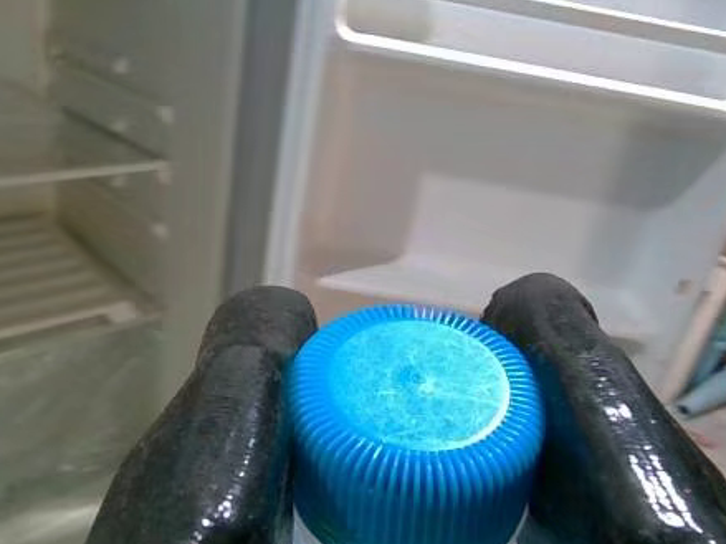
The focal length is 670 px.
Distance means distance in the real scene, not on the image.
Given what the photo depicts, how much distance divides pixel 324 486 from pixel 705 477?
37mm

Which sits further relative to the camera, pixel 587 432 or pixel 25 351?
pixel 25 351

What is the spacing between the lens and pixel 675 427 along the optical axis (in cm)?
6.7

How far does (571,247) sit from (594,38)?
0.20 m

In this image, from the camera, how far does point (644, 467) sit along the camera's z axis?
62mm

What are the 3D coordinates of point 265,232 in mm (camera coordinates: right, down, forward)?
(-90, -36, 616)

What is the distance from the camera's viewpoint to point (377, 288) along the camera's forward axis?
585 mm

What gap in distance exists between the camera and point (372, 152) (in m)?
0.59

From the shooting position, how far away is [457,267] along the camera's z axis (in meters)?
0.63

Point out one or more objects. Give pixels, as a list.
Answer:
- water bottle (414,440)

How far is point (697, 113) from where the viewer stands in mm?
521

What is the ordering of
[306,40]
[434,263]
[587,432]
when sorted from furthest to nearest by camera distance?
[434,263] > [306,40] > [587,432]

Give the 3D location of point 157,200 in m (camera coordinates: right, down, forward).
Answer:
(-0.219, -0.076, 0.713)

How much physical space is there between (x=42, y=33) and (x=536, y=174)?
602 mm

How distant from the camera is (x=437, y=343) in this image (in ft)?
0.26

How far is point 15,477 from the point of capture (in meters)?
0.72

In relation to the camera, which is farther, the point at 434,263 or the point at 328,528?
the point at 434,263

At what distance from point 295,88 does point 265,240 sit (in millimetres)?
162
